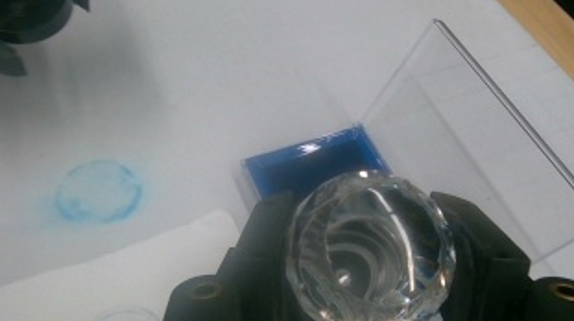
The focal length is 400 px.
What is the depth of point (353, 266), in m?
0.091
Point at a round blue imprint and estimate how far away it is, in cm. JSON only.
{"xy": [100, 189], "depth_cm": 24.4}
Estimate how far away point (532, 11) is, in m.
0.423
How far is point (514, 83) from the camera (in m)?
0.343
